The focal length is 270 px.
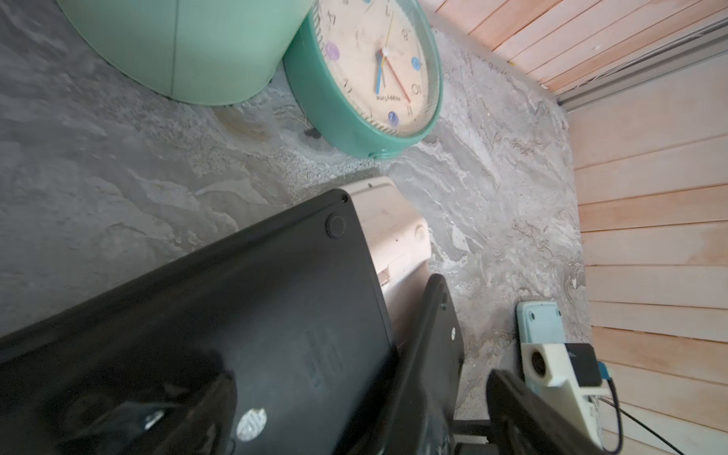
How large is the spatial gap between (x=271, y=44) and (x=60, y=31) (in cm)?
9.2

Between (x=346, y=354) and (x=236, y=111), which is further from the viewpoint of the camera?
(x=236, y=111)

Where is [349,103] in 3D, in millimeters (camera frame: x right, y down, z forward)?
(-9, -68, 158)

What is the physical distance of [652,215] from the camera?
495mm

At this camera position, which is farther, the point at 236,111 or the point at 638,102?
the point at 638,102

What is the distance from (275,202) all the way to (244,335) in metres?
0.083

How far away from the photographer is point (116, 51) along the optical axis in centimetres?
11.2

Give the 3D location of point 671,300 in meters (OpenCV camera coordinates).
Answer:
(0.553, 0.123, 0.484)

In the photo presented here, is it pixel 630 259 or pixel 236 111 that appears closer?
pixel 236 111

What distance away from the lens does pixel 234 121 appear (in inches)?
6.10

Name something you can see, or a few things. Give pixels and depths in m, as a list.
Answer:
- pinkish calculator (394, 226): 0.184 m
- green clock (379, 61): 0.180 m

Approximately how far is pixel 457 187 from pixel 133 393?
0.282m

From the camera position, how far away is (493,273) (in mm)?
316

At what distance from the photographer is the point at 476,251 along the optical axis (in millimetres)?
297

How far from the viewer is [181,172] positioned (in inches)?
5.40

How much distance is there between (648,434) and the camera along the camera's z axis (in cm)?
51.6

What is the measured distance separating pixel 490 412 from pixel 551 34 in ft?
1.582

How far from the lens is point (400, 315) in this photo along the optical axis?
0.183 m
